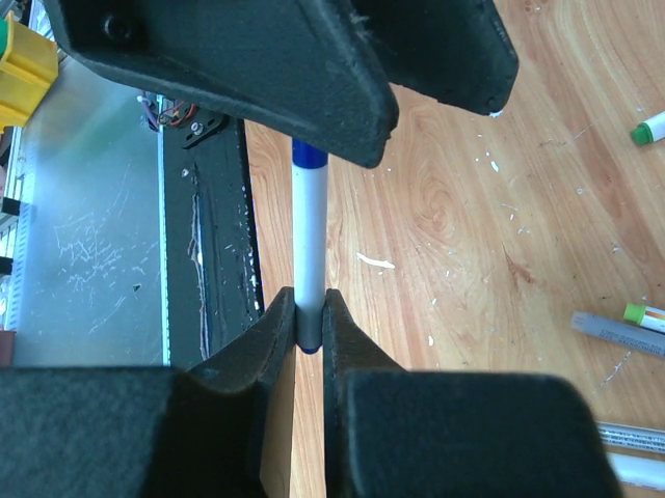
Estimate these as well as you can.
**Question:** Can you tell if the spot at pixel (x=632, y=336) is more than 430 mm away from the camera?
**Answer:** no

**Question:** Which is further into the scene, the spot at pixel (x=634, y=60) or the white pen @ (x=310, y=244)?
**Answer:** spot at pixel (x=634, y=60)

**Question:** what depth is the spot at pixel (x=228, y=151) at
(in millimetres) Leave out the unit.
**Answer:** 428

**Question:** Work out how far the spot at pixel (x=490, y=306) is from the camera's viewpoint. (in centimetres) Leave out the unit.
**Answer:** 25.4

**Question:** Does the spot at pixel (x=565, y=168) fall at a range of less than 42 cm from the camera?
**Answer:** yes

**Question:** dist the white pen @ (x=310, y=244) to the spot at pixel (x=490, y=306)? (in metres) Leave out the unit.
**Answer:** 0.184

